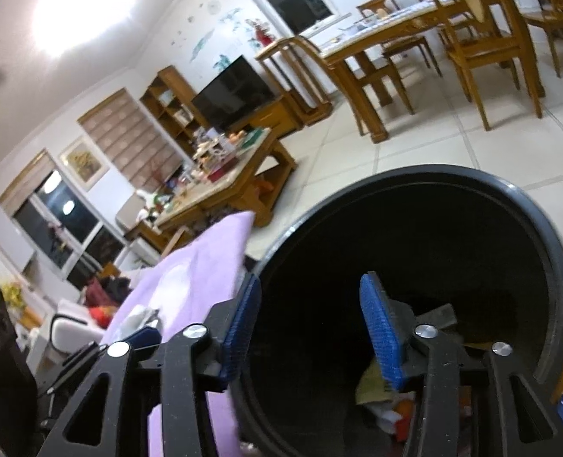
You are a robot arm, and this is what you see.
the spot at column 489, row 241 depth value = 0.6 feet
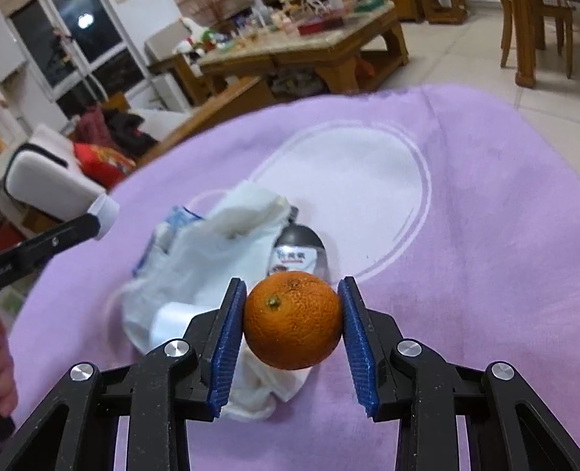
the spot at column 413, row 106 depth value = 0.9 feet
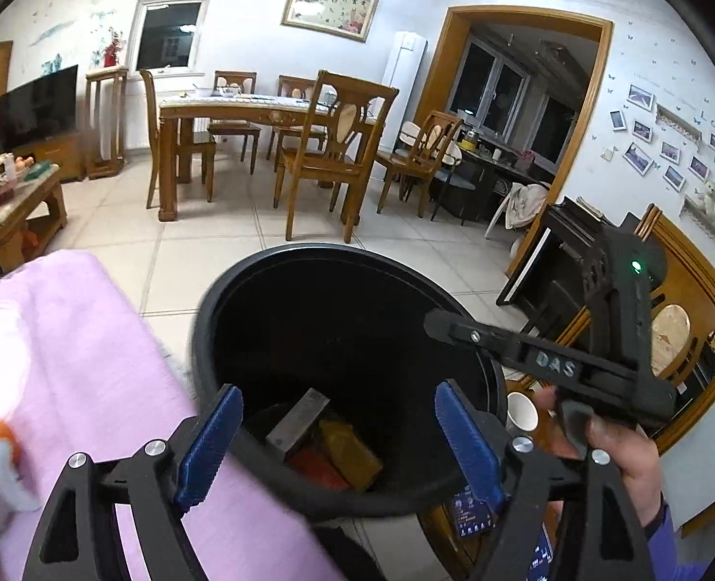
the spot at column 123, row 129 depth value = 6.8 feet
